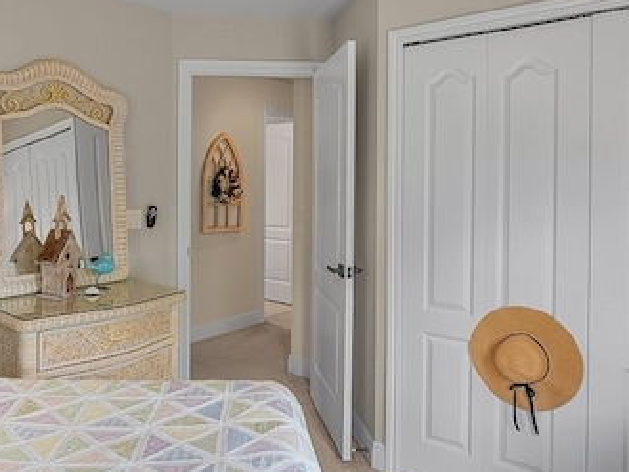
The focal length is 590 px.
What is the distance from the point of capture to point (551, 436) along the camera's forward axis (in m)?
2.57

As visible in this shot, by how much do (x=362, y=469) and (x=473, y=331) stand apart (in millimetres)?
891

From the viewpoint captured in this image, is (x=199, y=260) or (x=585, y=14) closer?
(x=585, y=14)

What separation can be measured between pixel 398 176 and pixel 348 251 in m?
0.42

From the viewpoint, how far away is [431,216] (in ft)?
9.06

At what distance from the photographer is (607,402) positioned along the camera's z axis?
2438mm

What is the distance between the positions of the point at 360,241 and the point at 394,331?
0.54 metres

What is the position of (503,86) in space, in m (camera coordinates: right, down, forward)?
(0.77, -0.63, 2.54)

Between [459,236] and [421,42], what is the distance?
89 cm

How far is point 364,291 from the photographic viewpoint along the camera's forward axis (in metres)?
3.17

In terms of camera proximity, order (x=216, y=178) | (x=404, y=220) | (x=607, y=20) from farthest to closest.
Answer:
(x=216, y=178)
(x=404, y=220)
(x=607, y=20)

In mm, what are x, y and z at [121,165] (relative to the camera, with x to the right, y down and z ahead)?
(-1077, -394, 3122)

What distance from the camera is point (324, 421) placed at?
11.5 ft

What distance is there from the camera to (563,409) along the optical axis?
8.32 ft

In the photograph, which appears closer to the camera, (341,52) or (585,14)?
(585,14)

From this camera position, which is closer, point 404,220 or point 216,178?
point 404,220

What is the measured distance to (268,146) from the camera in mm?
6709

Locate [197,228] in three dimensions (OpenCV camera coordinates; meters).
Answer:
(-1.03, -0.07, 5.05)

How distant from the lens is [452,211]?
2704 mm

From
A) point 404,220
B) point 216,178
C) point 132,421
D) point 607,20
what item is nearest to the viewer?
point 132,421

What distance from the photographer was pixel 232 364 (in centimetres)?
456

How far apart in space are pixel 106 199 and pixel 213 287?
7.49 feet

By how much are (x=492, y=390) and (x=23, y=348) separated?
195 cm
